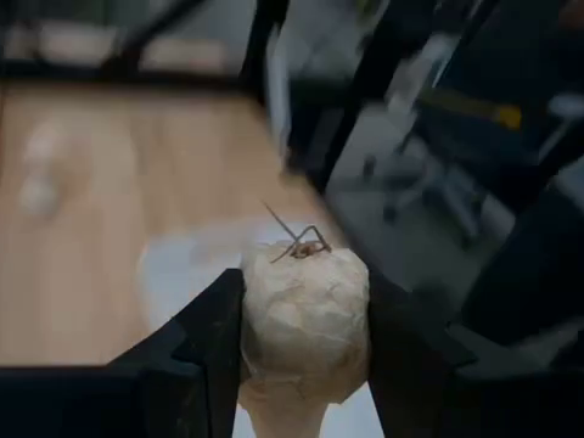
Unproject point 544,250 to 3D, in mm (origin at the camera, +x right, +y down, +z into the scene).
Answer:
(449, 56, 725)

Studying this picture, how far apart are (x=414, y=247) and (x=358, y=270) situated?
182.9 centimetres

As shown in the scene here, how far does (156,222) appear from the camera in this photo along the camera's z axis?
1.243 feet

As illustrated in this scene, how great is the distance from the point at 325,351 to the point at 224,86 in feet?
1.897

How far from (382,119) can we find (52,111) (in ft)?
8.447

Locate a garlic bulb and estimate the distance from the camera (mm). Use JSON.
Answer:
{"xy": [304, 305], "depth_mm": 90}

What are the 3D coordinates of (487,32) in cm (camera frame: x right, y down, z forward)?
(81.3, -78.0, 169.0)

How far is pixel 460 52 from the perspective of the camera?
5.885 ft

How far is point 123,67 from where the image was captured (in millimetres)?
515

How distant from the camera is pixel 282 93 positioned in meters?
0.572

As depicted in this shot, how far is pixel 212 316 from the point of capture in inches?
2.96

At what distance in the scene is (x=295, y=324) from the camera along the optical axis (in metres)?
0.088

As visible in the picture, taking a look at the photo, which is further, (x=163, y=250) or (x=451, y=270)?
(x=451, y=270)

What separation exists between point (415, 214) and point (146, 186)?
1815 mm

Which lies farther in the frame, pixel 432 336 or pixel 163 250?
pixel 163 250

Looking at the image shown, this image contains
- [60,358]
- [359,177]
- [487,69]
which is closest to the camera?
[60,358]

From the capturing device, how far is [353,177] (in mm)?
2146

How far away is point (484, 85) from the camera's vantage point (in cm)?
175.1
